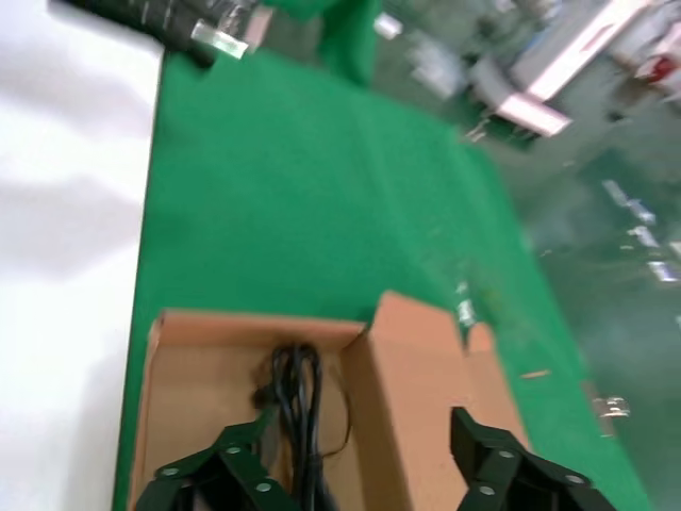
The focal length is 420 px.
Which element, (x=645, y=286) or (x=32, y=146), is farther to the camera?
(x=645, y=286)

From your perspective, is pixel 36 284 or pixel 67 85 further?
pixel 67 85

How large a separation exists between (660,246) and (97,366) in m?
3.679

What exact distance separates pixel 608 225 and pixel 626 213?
17.10 inches

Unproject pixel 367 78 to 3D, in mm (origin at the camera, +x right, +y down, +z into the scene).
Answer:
(81, -583, 1346)

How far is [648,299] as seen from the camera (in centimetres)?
249.7

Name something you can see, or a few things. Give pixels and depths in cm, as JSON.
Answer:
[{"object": "box", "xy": [197, 373], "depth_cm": 33.4}]

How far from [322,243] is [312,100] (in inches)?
10.31

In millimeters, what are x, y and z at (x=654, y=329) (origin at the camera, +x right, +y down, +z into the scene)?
(1764, 403, 2328)

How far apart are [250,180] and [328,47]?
101.3 cm

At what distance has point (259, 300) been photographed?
399mm

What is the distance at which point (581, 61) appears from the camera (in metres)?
2.449

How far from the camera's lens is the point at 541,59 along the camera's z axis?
8.296 feet

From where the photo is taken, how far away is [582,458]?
0.491 metres

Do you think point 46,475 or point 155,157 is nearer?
point 46,475

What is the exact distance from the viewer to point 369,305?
0.465 meters

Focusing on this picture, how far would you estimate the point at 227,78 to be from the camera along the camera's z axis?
552 mm

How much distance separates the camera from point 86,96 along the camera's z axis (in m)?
0.420
